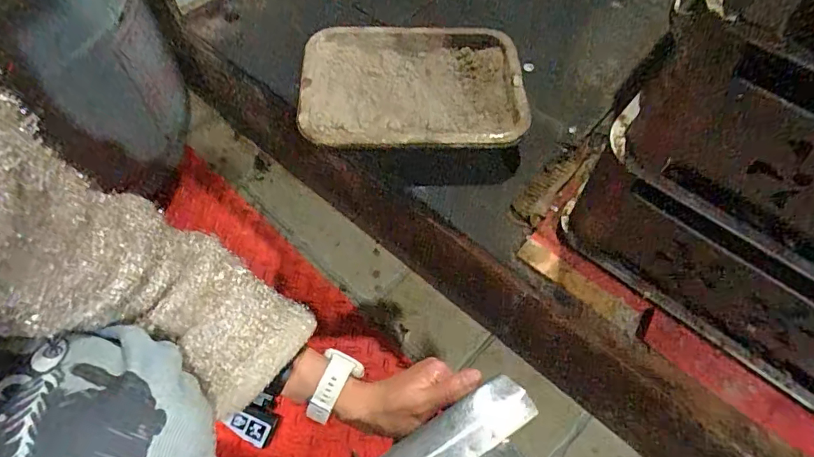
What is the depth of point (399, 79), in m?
0.56
